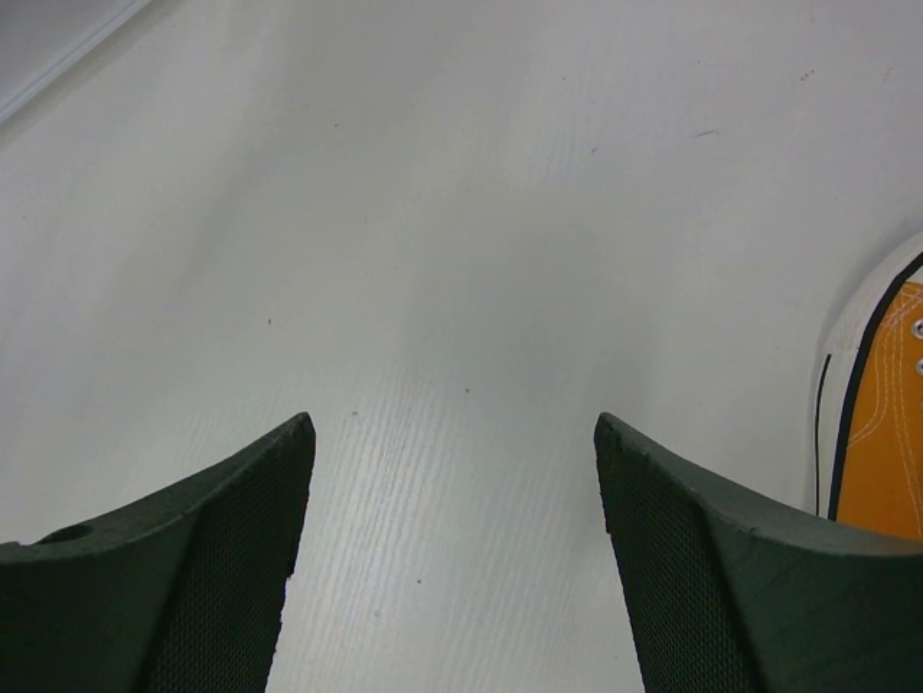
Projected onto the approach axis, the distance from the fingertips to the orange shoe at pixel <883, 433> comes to 1.7 inches.
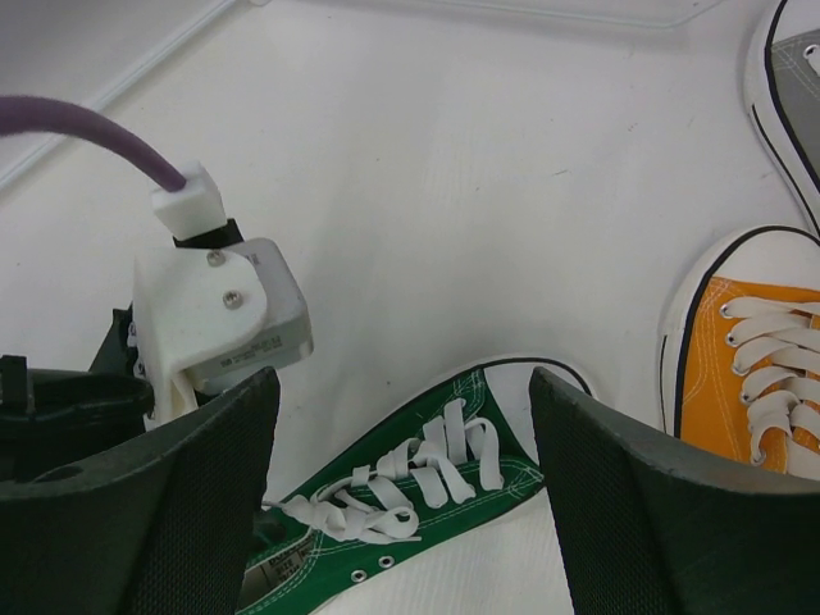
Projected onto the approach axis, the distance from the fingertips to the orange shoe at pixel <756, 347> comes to 2.9 inches.
